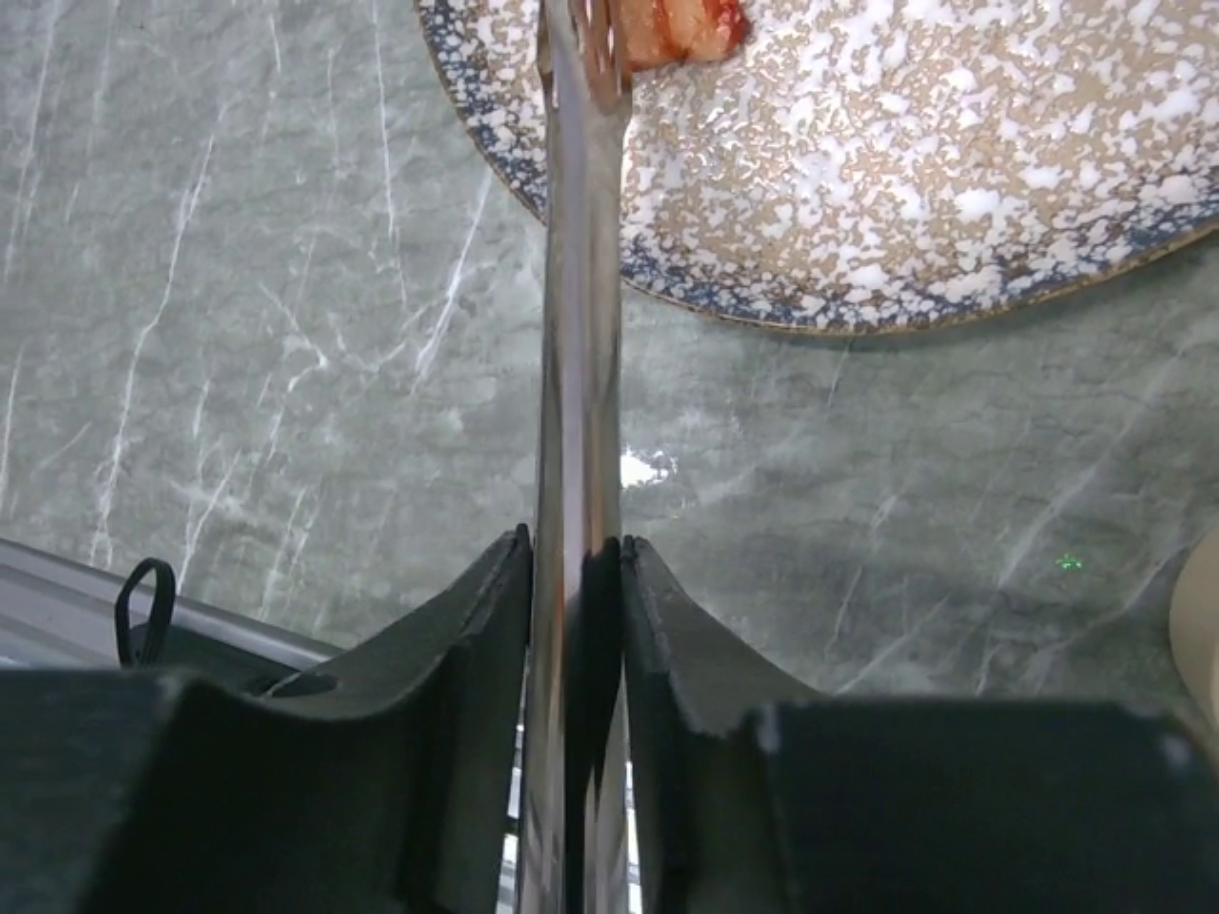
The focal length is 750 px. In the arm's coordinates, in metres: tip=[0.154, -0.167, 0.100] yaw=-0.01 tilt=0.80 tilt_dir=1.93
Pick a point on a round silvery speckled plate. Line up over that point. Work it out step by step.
Round silvery speckled plate: at (896, 162)
Where the gripper would land: (695, 476)
Offset right in the picture ≈ 0.055 m
Offset up in the picture ≈ 0.090 m
Picture right, in the arm's axes = (cos(yaw), sin(yaw)) = (cos(-0.01), sin(-0.01)) = (1.000, -0.010)
Picture up, in the arm's axes = (-sin(yaw), cos(yaw)) = (0.010, 1.000)
Move = offset right × picture right + offset up × picture up = 0.055 × (1.000, -0.010) + 0.090 × (0.010, 1.000) = (0.056, 0.089) m
Goal = tip + move = (0.154, -0.167) + (0.056, 0.089) = (0.210, -0.078) m
Distance to move = √(0.056² + 0.089²) = 0.105 m
Lined up before moving (within 0.02 m)? 0.105 ≥ 0.02, so no
